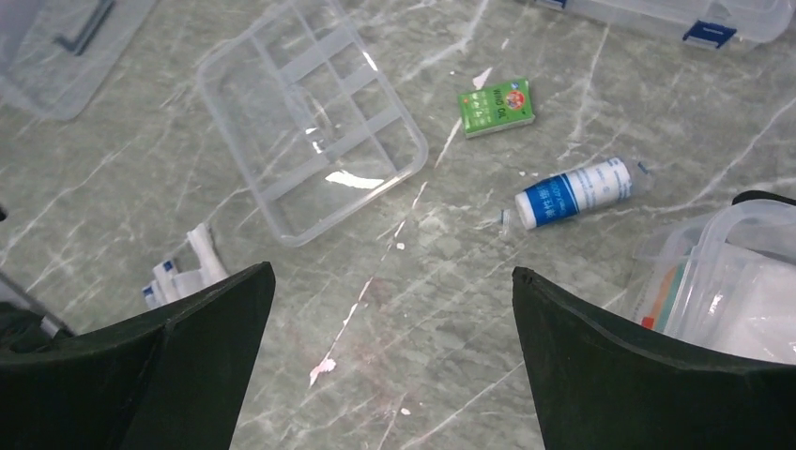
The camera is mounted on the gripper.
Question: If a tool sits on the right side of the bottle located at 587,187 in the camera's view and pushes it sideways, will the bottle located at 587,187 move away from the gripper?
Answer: No

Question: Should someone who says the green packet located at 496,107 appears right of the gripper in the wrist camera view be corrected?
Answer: No

